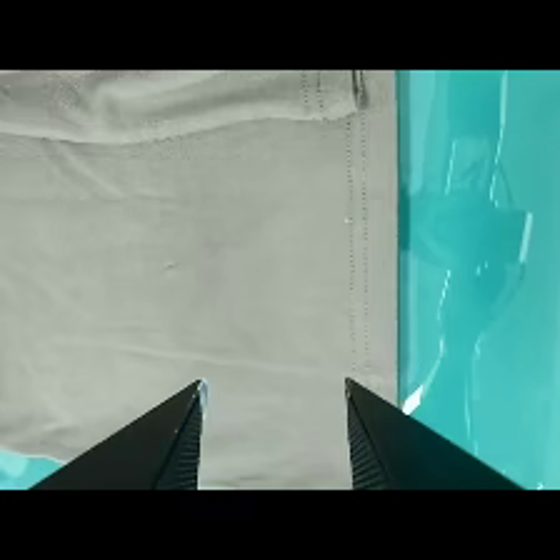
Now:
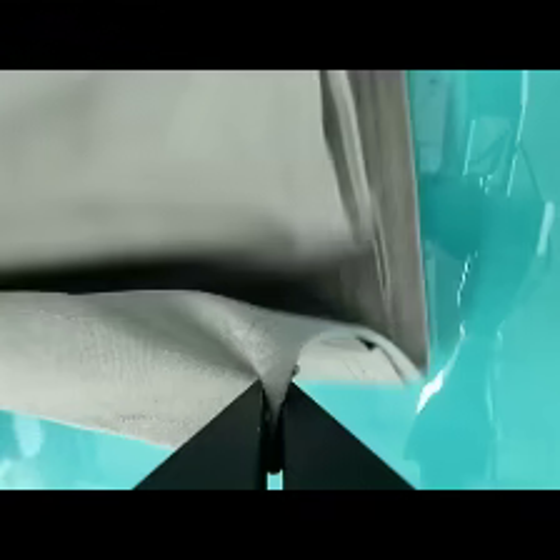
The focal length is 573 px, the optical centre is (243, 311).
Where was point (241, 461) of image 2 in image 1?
on the gripper
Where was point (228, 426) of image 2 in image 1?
on the gripper
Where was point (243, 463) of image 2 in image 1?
on the gripper
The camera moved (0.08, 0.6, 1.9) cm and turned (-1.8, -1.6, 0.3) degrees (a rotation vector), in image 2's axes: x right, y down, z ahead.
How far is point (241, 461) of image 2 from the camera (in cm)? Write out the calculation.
Same point in image 1: it moves with the camera, so can't triangulate
Estimated depth ≈ 11.6 cm
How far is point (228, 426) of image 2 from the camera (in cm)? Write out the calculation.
Same point in image 1: it moves with the camera, so can't triangulate
Estimated depth ≈ 13.1 cm
